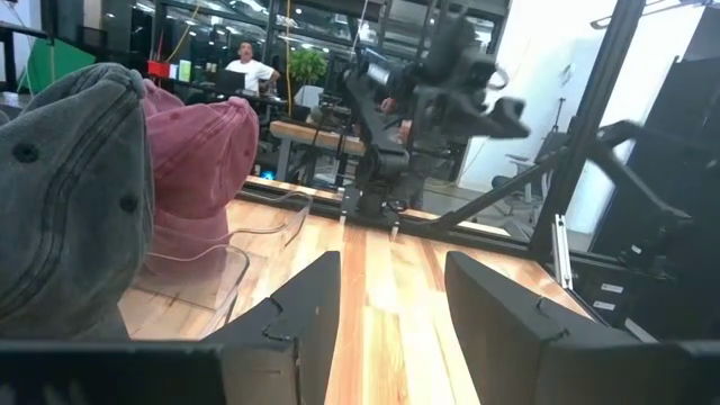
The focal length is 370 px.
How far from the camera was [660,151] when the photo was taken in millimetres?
2461

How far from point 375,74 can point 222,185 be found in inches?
17.98

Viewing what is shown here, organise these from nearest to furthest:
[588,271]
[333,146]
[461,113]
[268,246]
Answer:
[461,113], [268,246], [588,271], [333,146]

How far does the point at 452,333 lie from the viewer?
44.5 cm

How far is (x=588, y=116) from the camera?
0.671 meters

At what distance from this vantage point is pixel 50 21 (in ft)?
12.070

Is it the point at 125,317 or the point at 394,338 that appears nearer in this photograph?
the point at 125,317

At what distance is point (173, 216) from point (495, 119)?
0.445 meters

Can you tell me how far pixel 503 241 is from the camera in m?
0.783

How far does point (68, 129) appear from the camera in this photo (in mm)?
186

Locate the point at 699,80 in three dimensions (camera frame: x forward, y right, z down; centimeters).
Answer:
(228.1, 213.0, -79.4)

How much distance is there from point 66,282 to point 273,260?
0.333m

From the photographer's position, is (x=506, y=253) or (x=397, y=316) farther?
(x=506, y=253)

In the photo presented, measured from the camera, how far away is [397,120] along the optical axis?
0.701 meters

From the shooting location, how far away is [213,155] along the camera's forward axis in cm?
36.9

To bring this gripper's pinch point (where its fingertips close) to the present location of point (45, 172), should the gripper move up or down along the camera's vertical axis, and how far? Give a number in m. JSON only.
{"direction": "up", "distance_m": 0.036}

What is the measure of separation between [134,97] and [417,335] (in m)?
0.362

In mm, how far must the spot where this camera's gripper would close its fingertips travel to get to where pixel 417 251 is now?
577

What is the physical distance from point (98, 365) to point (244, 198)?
2.429ft

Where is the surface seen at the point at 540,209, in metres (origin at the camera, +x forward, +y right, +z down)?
(0.746, 0.367, 0.008)

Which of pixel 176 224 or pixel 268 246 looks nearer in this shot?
pixel 176 224

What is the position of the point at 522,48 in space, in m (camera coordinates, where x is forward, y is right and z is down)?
(4.094, 1.814, -1.779)

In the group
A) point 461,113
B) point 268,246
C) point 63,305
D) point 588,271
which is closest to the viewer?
point 63,305

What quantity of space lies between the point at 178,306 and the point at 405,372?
24.6 cm

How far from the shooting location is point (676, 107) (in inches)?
95.04

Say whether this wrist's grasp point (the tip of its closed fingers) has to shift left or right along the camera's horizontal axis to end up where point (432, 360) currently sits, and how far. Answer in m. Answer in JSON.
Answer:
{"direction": "right", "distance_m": 0.065}

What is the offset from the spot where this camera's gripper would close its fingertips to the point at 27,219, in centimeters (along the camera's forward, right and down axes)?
(7.1, -17.8, -1.2)
